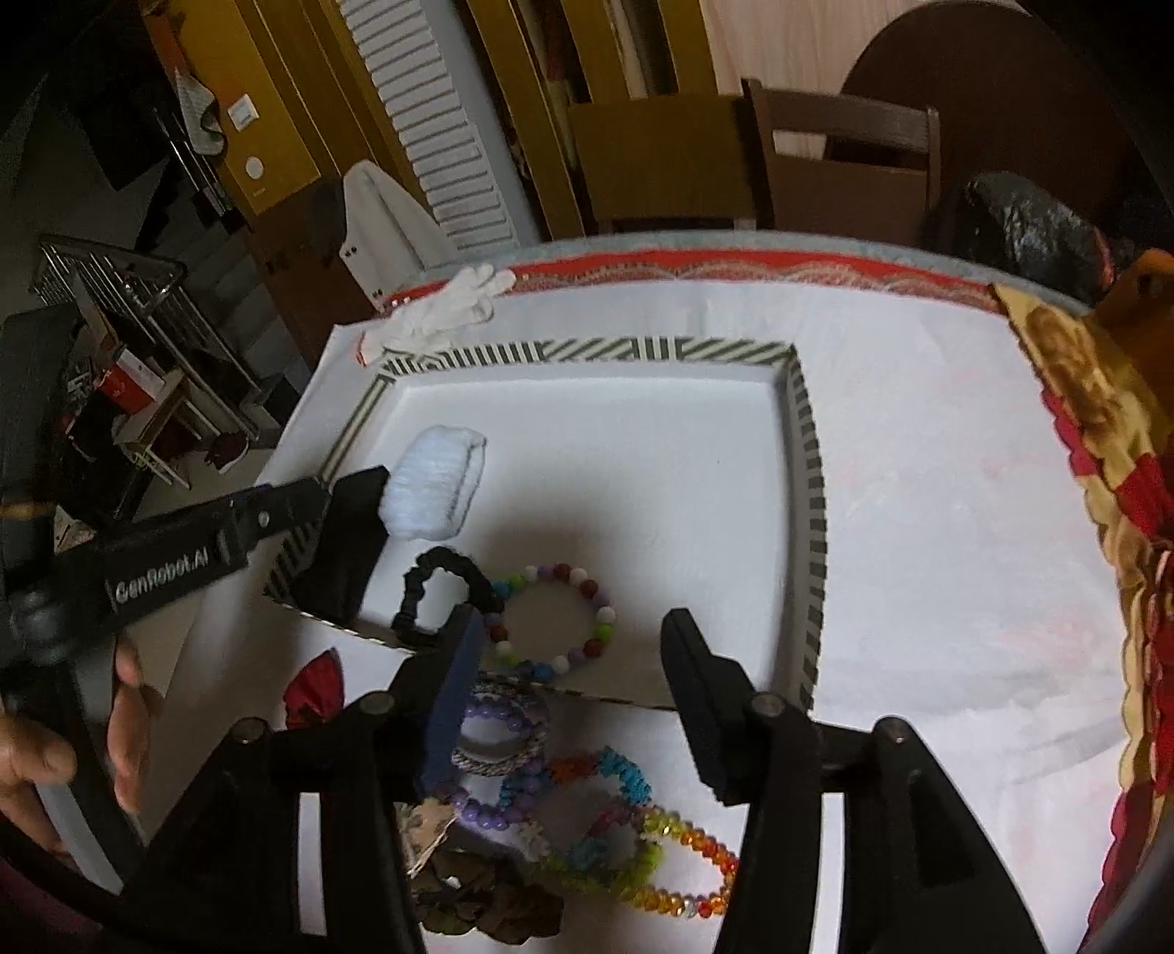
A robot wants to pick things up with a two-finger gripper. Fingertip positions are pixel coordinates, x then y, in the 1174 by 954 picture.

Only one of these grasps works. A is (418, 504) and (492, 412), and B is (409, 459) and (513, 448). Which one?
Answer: B

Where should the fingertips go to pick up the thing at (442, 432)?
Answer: [[389, 536], [464, 535]]

